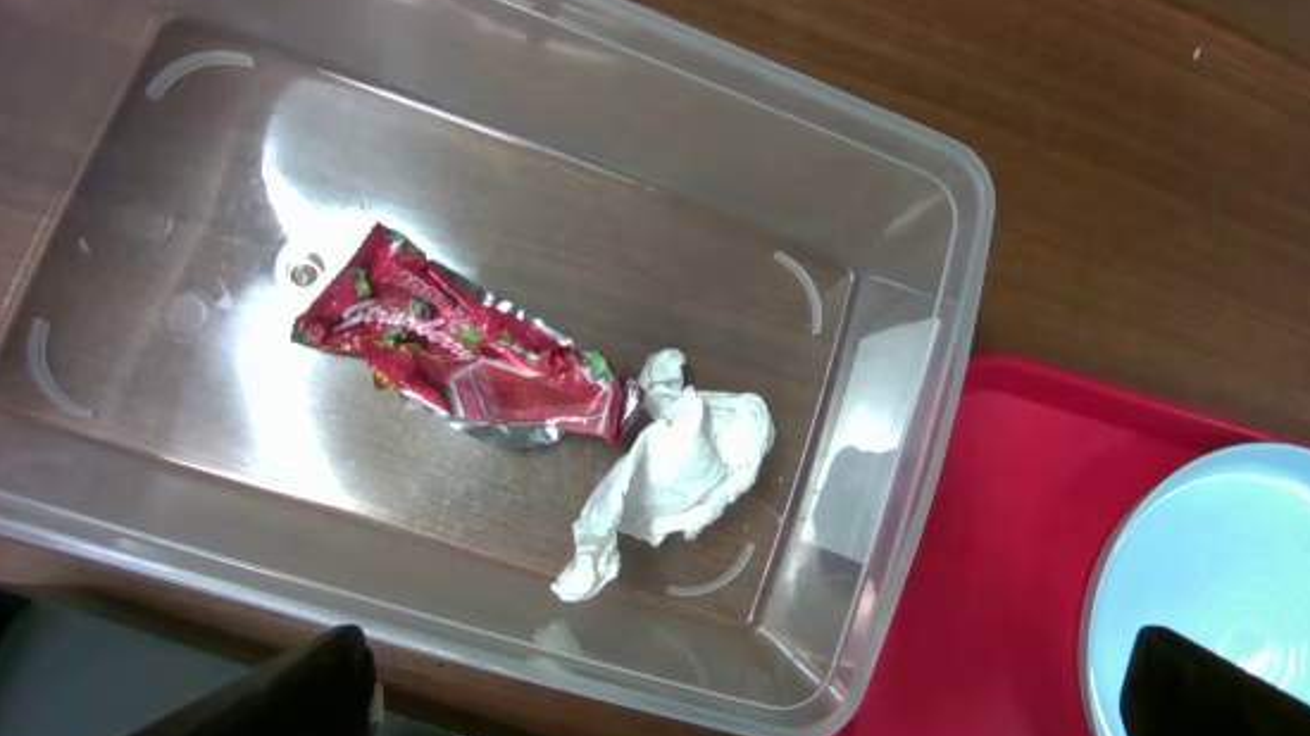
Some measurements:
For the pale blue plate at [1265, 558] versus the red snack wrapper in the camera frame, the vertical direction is down.
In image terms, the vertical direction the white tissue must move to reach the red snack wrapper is up.
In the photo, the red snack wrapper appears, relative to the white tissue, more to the left.
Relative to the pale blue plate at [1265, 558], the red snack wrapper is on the left in the image.
